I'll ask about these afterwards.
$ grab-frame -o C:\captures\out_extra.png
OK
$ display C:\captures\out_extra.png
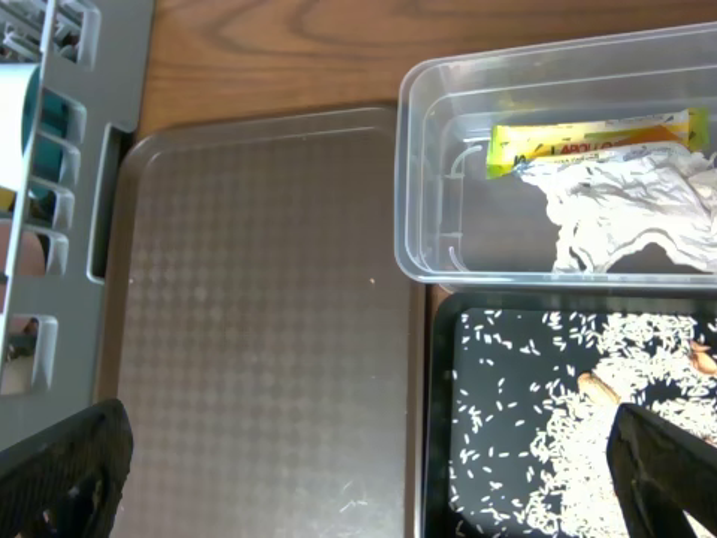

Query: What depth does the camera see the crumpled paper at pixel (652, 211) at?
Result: 303 millimeters
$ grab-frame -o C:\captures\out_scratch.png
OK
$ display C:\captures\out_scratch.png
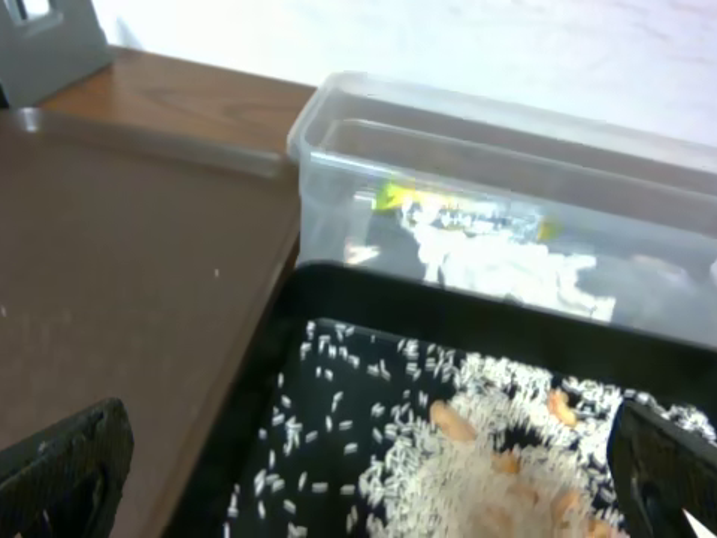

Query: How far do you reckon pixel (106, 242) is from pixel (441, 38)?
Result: 386 millimeters
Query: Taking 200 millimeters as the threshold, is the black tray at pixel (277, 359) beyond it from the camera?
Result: Yes
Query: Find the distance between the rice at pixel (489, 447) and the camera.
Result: 248 millimeters
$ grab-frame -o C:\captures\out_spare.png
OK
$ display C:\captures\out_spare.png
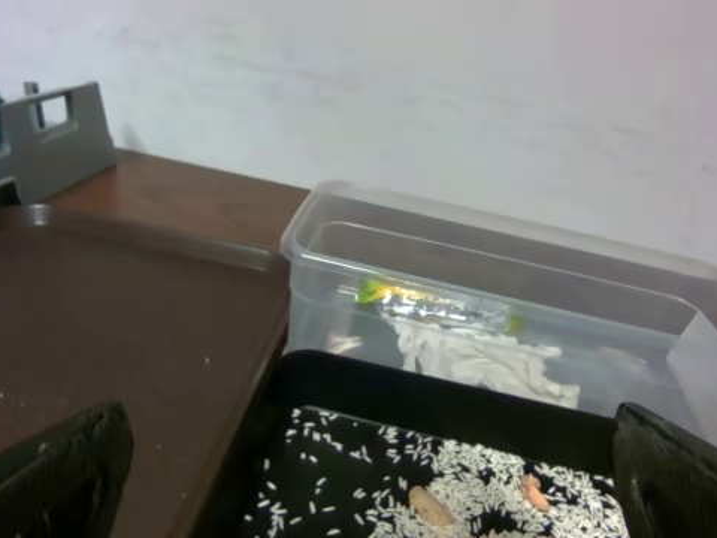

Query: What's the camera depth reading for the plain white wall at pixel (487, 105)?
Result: 535 millimeters
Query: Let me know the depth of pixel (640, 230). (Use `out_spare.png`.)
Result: 572 millimeters
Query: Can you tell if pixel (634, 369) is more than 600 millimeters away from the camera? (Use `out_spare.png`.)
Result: No
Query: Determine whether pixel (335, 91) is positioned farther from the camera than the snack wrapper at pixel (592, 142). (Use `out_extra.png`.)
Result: Yes
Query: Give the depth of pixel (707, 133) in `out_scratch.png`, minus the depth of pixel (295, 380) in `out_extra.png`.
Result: 126 millimeters
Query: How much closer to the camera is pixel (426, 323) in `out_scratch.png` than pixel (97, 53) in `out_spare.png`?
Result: 301 millimeters
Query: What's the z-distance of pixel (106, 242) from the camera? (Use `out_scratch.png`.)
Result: 325 millimeters
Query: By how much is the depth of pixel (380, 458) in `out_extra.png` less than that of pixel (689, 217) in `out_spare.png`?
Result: 198 millimeters
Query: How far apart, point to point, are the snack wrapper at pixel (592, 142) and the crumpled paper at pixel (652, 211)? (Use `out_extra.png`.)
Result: 58 millimeters
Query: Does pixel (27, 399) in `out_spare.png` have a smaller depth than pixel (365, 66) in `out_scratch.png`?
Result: Yes
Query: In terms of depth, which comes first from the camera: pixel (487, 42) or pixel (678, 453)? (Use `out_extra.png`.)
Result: Pixel (678, 453)
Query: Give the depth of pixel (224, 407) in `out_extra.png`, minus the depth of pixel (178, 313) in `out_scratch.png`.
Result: 117 millimeters
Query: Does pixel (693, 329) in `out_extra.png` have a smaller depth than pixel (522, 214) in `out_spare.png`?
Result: Yes
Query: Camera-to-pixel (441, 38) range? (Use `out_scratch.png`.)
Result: 506 millimeters
